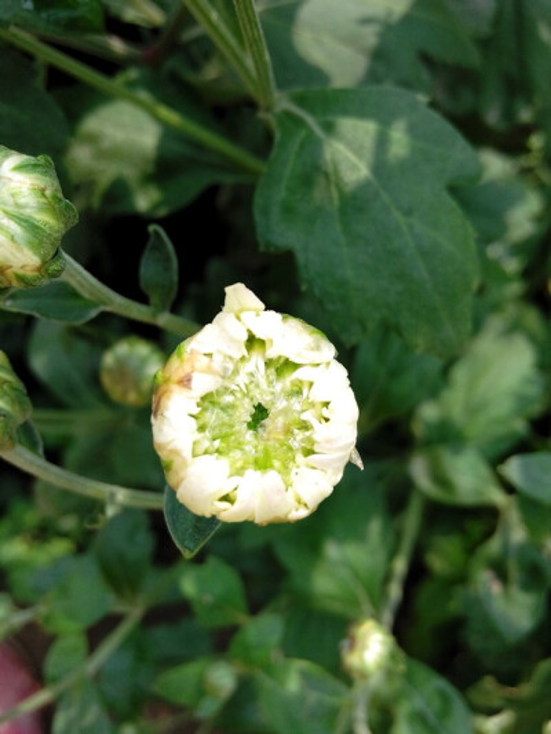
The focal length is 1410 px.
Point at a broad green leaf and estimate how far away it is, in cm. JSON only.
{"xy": [372, 212], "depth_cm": 19.2}
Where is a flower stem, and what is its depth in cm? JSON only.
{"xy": [402, 558], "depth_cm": 23.9}
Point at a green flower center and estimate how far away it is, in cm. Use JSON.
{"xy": [258, 416], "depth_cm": 15.6}
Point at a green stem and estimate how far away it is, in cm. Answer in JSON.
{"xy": [123, 302], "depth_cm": 17.2}
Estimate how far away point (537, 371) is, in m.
0.252
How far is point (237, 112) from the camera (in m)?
0.235
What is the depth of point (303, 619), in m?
0.245
